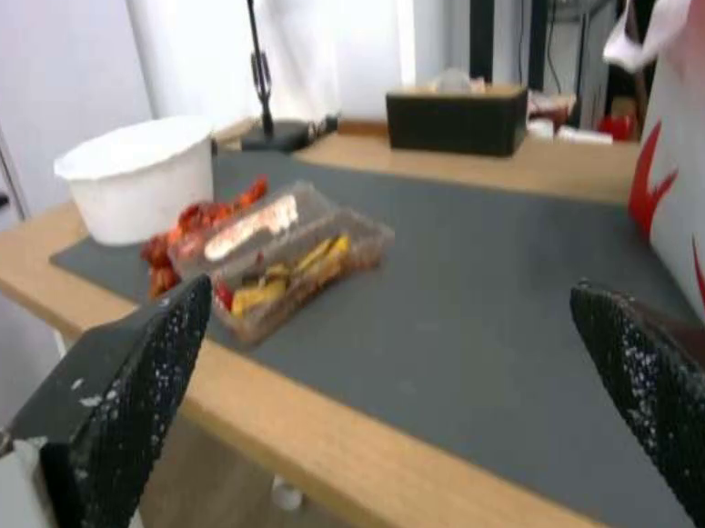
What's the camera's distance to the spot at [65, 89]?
about 47.2 inches

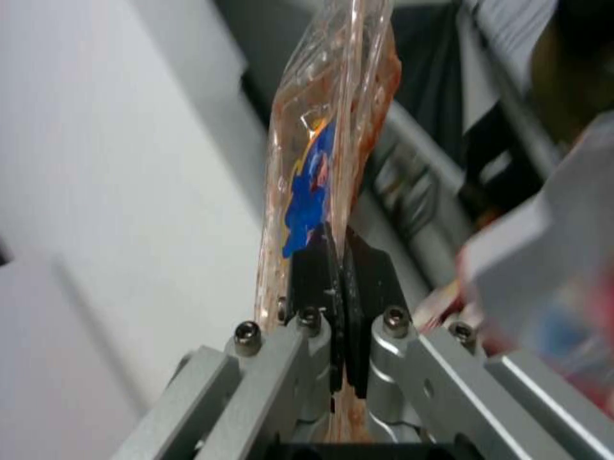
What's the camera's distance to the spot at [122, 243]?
about 41.9 inches

